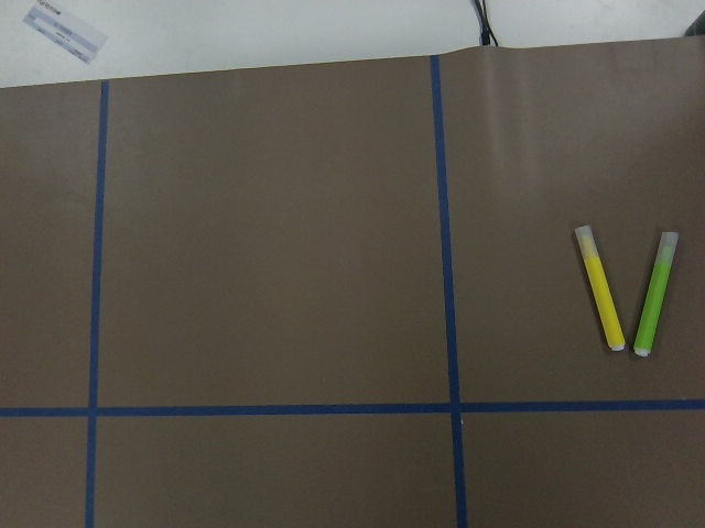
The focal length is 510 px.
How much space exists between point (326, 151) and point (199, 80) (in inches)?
7.14

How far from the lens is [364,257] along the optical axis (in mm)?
568

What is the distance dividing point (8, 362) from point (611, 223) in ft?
2.291

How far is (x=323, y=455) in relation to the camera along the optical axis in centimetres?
54.4

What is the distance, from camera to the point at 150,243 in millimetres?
595

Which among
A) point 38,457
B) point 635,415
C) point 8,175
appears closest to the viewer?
point 635,415

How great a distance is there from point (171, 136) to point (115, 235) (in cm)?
13.5

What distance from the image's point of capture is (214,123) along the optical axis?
60.7 cm

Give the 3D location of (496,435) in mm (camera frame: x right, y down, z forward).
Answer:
(149, 175, 530)

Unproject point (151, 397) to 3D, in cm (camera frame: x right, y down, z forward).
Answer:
(-22.5, 14.7, 57.1)

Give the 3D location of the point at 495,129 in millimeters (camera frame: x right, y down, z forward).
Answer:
(159, -153, 572)

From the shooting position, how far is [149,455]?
1.848ft

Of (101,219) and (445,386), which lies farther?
(101,219)

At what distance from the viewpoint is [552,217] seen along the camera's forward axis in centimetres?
55.3

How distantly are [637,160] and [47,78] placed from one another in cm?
79.8

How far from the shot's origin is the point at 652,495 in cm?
50.7

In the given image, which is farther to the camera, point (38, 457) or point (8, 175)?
point (8, 175)

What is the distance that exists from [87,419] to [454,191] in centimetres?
48.4

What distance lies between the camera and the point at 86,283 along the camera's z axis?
1.958 feet

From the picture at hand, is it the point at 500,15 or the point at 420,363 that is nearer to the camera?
the point at 420,363

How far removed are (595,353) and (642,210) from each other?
0.162 metres

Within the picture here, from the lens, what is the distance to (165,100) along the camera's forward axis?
0.618 m

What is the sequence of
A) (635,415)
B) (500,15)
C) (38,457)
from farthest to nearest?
1. (500,15)
2. (38,457)
3. (635,415)
